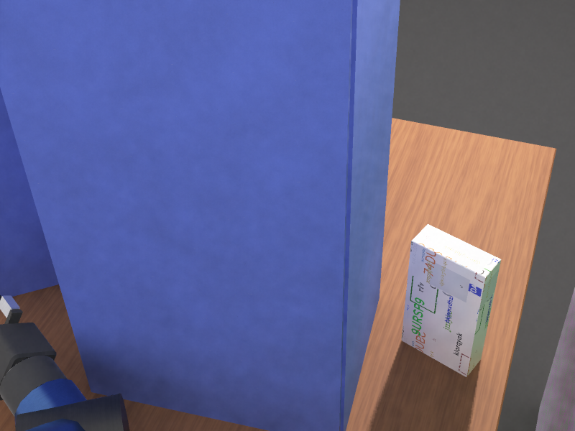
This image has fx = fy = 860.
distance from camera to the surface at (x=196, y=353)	0.940m
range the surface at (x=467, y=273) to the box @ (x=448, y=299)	0.057m
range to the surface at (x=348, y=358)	0.910m
